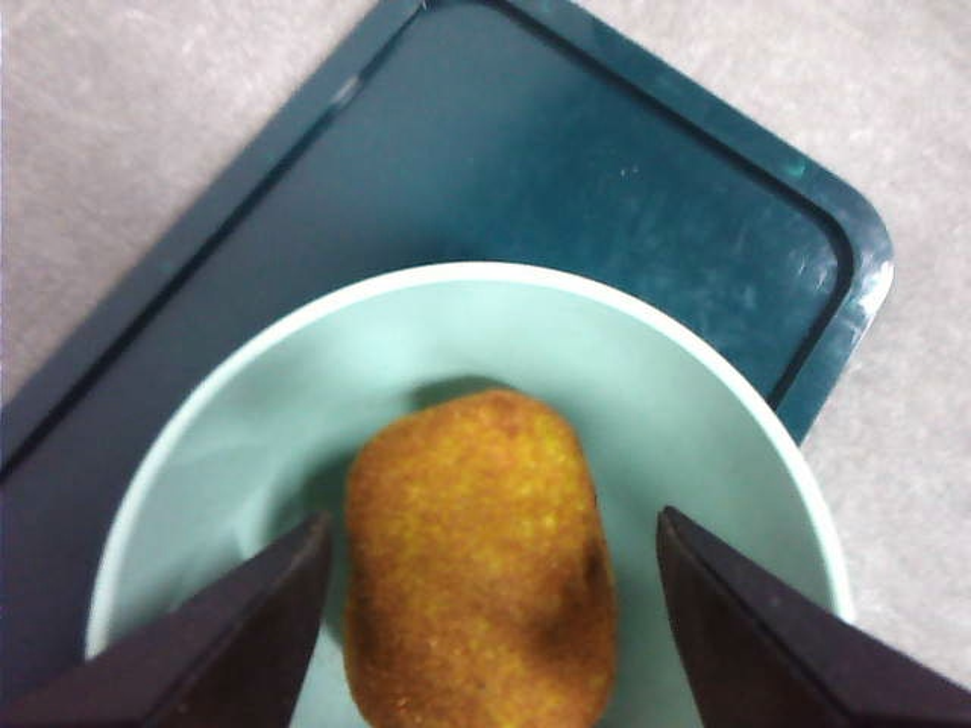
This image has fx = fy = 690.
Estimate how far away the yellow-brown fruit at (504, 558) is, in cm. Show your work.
Actual span ≈ 4.9 cm
Edge pixels: (349, 558), (610, 558)
Apparent span = 610 − 349 = 261 px
Distance from the camera = focal length × actual span / apparent span = 690 × 4.9 / 261 = 13.0 cm
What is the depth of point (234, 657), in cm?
8.7
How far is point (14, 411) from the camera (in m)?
0.17
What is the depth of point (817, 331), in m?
0.19
